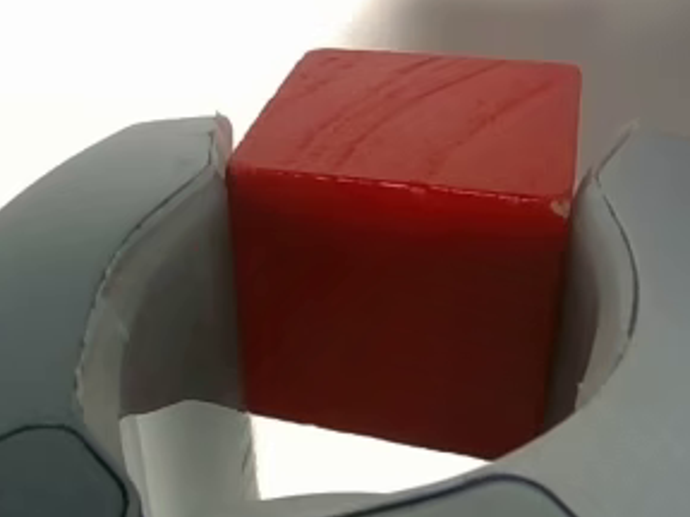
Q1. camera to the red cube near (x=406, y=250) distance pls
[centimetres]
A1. 10.7

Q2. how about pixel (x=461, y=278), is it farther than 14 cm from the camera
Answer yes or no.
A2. no

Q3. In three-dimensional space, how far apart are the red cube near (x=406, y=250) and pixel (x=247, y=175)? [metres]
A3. 0.020

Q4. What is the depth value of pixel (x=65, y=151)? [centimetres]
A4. 23.8

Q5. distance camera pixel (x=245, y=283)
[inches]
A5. 4.5

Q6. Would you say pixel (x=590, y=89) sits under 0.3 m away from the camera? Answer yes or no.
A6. yes

